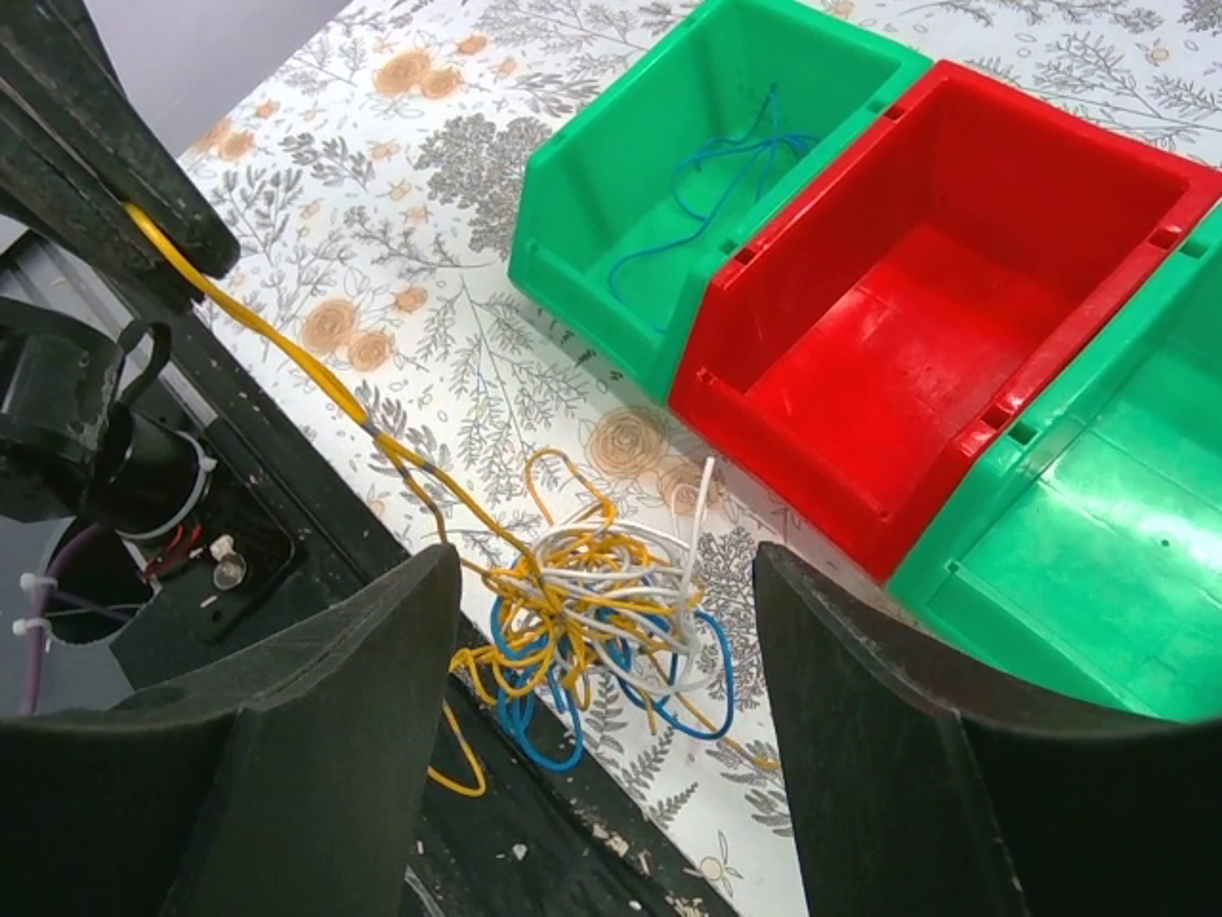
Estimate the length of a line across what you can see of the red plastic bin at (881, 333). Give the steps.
Physical span ~ 17.9 cm
Edge pixels: (758, 475), (1072, 117)
Span in pixels = sqrt((1072 - 758)**2 + (475 - 117)**2) = 476 px
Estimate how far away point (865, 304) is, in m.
0.361
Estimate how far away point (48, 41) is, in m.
0.081
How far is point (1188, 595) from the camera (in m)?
0.276
